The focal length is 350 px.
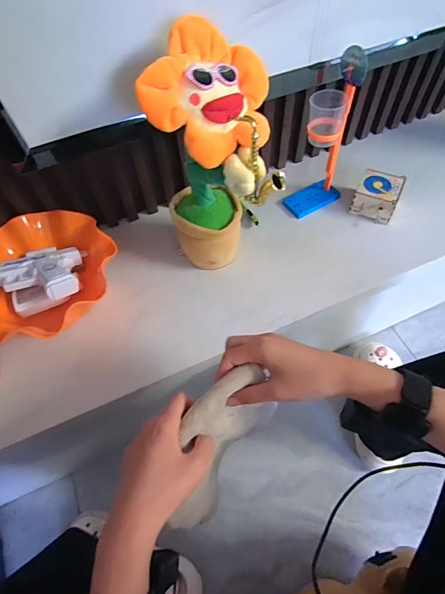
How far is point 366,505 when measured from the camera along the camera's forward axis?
2.212ft

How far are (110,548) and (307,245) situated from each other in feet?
1.671

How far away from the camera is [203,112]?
1.163 ft

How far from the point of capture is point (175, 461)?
288 millimetres

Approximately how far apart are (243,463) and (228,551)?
15.3 cm

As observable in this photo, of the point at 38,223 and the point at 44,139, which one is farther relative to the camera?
the point at 38,223

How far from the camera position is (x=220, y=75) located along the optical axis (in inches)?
14.02

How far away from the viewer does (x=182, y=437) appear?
0.312 m

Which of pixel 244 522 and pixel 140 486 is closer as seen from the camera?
pixel 140 486

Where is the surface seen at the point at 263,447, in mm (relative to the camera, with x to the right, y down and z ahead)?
(87, 320, 736)

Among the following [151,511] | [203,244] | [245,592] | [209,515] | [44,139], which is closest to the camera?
[151,511]

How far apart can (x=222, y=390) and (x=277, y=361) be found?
2.35 inches

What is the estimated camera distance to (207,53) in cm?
36.4

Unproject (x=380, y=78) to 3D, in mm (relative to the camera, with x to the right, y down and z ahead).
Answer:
(299, -412, 652)

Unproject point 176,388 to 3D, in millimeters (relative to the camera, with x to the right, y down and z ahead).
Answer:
(-87, 173, 651)

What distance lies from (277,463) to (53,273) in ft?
1.876

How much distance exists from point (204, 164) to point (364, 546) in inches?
28.48

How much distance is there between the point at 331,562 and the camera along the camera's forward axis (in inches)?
25.03

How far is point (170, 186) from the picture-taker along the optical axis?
63.4 cm

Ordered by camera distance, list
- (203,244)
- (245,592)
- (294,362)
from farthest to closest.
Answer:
1. (245,592)
2. (203,244)
3. (294,362)

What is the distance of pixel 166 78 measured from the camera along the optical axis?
339mm

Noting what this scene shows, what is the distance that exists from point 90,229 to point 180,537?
57.9 centimetres

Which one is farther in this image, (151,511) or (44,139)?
(44,139)
